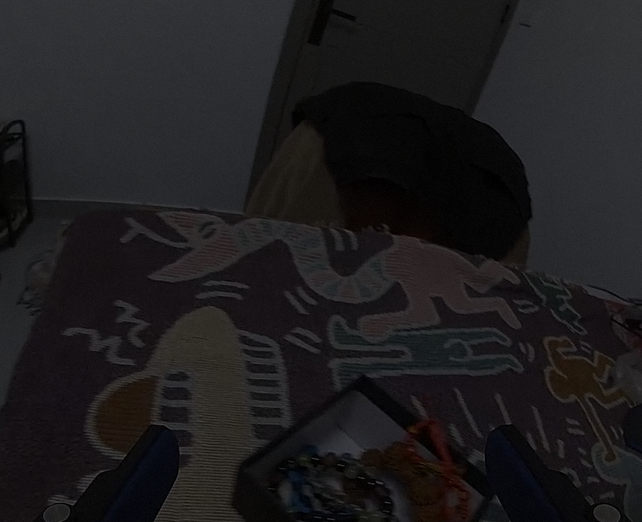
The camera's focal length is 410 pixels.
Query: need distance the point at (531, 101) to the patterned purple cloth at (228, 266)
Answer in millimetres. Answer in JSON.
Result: {"result_mm": 1456}
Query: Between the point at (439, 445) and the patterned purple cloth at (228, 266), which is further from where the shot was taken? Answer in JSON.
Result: {"result": "patterned purple cloth at (228, 266)"}
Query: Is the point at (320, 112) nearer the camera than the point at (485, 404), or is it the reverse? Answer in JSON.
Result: {"result": "point at (485, 404)"}
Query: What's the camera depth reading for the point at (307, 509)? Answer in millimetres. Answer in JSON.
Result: {"result_mm": 202}
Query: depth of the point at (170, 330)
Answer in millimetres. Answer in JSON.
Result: {"result_mm": 313}
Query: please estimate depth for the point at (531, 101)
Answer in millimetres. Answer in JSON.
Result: {"result_mm": 1345}
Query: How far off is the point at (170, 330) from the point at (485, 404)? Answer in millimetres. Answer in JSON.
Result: {"result_mm": 288}
